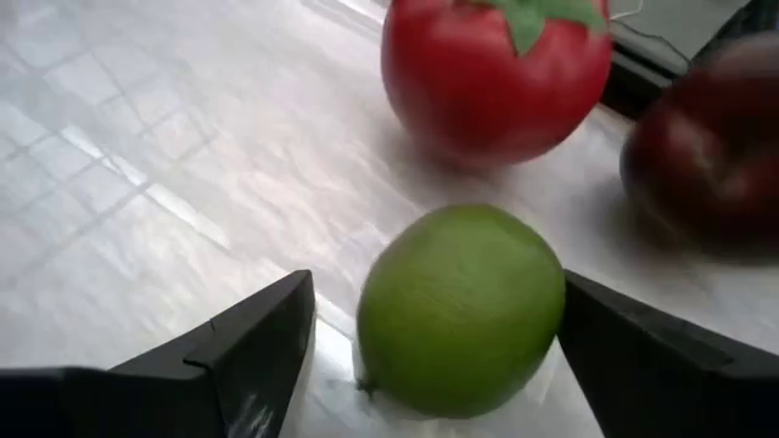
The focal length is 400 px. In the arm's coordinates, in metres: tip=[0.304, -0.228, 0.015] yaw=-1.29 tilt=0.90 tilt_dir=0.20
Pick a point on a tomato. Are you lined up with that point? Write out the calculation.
Tomato: at (493, 73)
Spot straight below the gripper: (432, 290)
Error right in the image ≈ 0.012 m
Error up in the image ≈ 0.050 m
Image right, in the arm's axes = (cos(yaw), sin(yaw)) = (cos(-1.29), sin(-1.29)) = (0.277, -0.961)
Image up, in the arm's axes = (-sin(yaw), cos(yaw)) = (0.961, 0.277)
Move = error right × image right + error up × image up = 0.012 × (0.277, -0.961) + 0.050 × (0.961, 0.277) = (0.051, 0.002) m
New position = tip + move = (0.304, -0.228) + (0.051, 0.002) = (0.355, -0.226) m
Distance to move = √(0.051² + 0.002²) = 0.051 m
Lined up (within 0.02 m)? 0.051 ≥ 0.02, so no
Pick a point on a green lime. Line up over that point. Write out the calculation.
Green lime: at (460, 310)
Spot straight below the gripper: (432, 290)
Error right in the image ≈ 0.002 m
Error up in the image ≈ -0.012 m
Image right, in the arm's axes = (cos(yaw), sin(yaw)) = (cos(-1.29), sin(-1.29)) = (0.277, -0.961)
Image up, in the arm's axes = (-sin(yaw), cos(yaw)) = (0.961, 0.277)
Move = error right × image right + error up × image up = 0.002 × (0.277, -0.961) + (-0.012) × (0.961, 0.277) = (-0.011, -0.005) m
New position = tip + move = (0.304, -0.228) + (-0.011, -0.005) = (0.293, -0.233) m
Distance to move = √((-0.011)² + (-0.005)²) = 0.012 m
Already lined up (within 0.02 m)? 0.012 < 0.02, so yes
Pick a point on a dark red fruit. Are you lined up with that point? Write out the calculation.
Dark red fruit: at (712, 158)
Spot straight below the gripper: (432, 290)
Error right in the image ≈ 0.073 m
Error up in the image ≈ 0.031 m
Image right, in the arm's axes = (cos(yaw), sin(yaw)) = (cos(-1.29), sin(-1.29)) = (0.277, -0.961)
Image up, in the arm's axes = (-sin(yaw), cos(yaw)) = (0.961, 0.277)
Move = error right × image right + error up × image up = 0.073 × (0.277, -0.961) + 0.031 × (0.961, 0.277) = (0.050, -0.062) m
New position = tip + move = (0.304, -0.228) + (0.050, -0.062) = (0.354, -0.290) m
Distance to move = √(0.050² + (-0.062)²) = 0.080 m
Lined up (within 0.02 m)? 0.080 ≥ 0.02, so no
